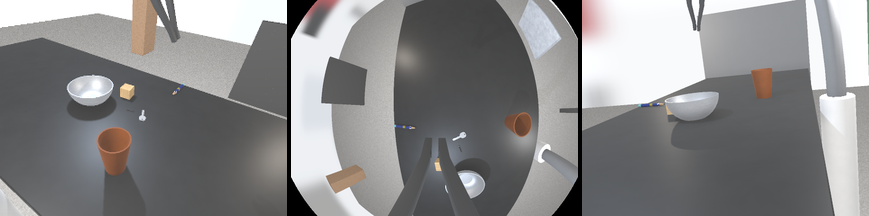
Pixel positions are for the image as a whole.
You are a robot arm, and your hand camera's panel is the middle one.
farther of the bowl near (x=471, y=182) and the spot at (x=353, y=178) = The spot at (x=353, y=178).
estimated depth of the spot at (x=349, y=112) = 68.9 inches.
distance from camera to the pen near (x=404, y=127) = 15.6 inches.
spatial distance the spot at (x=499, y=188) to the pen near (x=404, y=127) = 20.4 inches.
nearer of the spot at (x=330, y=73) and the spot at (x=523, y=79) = The spot at (x=523, y=79).
